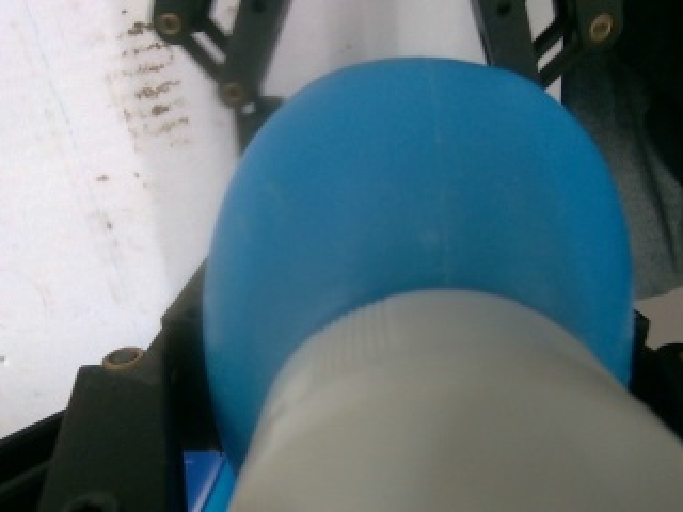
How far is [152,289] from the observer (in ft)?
1.068

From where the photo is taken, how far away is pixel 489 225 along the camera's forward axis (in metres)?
0.079

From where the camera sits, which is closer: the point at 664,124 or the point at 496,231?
the point at 496,231

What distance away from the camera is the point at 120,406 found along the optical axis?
2.91 inches

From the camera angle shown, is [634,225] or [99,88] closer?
[99,88]

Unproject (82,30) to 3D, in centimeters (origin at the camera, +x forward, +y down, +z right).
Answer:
(26.7, -13.2, -15.2)

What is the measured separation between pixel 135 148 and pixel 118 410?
0.255 meters

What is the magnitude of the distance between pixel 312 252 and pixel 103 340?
31.8cm

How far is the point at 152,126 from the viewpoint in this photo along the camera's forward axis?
286mm

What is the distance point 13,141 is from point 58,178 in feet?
0.111

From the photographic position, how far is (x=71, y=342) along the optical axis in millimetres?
343

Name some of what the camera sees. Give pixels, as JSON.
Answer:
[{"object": "pale grey cap", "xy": [479, 417]}]

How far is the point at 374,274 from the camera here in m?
0.078

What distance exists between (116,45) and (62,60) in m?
0.035

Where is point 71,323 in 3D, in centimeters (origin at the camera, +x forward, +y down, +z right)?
(33.7, 5.0, -19.9)

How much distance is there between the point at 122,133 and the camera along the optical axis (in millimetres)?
287

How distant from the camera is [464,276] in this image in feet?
0.253

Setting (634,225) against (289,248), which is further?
(634,225)
